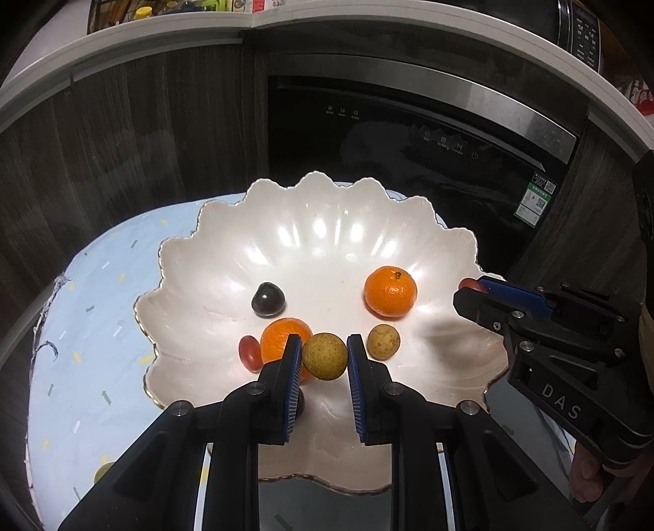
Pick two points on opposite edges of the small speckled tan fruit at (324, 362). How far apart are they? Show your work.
Physical size ≈ 2.2 cm
Endpoints: (324, 332), (324, 380)
Size in the image = 380 - 332 = 48 px
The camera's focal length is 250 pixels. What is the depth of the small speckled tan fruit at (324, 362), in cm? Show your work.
Distance from the camera = focal length × physical size / size in the image = 250 × 2.2 / 48 = 11.5 cm
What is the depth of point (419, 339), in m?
0.200
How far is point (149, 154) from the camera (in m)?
0.346
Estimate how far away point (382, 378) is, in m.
0.087
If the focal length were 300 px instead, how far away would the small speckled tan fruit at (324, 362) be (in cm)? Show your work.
Distance from the camera = focal length × physical size / size in the image = 300 × 2.2 / 48 = 13.8 cm
